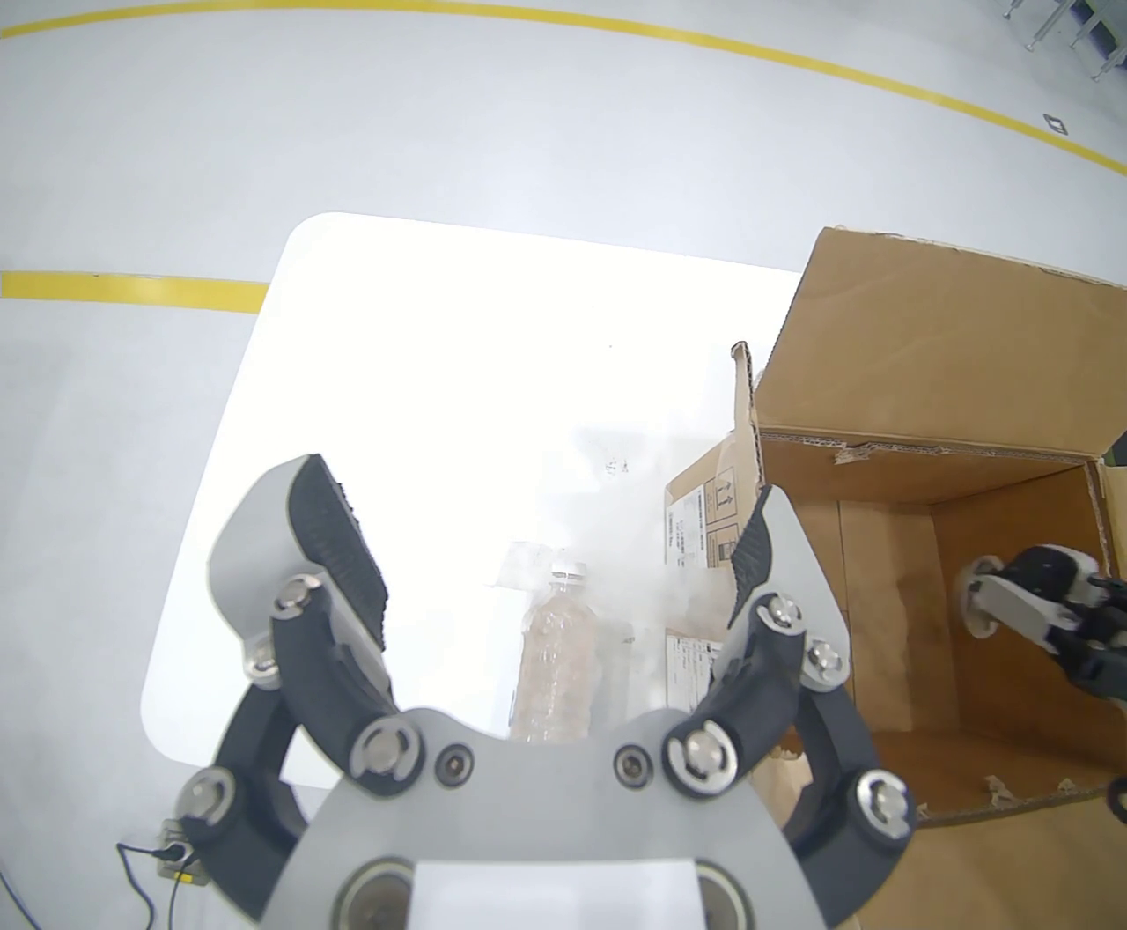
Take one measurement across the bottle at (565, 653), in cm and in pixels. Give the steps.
True span ≈ 6.4 cm
Edges: (523, 648), (595, 658)
Apparent span = √((595 - 523)² + (658 - 648)²) = 73 px
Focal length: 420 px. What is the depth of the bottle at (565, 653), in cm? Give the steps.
Distance = focal length × true span / apparent span = 420 × 6.4 / 73 = 36.8 cm
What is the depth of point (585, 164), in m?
1.329
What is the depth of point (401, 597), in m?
0.386
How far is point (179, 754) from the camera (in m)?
0.342
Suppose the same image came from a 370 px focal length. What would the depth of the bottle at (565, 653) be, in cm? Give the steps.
Distance = focal length × true span / apparent span = 370 × 6.4 / 73 = 32.4 cm
